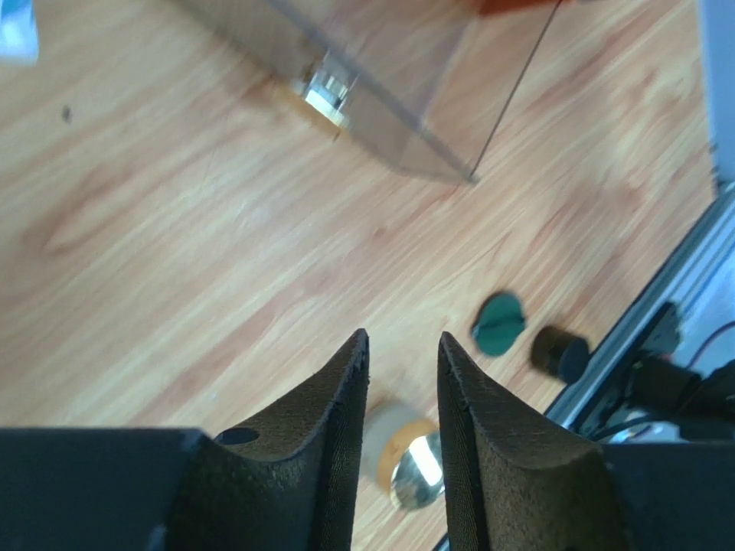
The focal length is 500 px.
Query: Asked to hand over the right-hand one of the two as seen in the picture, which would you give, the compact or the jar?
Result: The jar.
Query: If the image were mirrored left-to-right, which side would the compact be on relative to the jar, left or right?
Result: Right.
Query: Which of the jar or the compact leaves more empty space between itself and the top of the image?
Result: The compact.
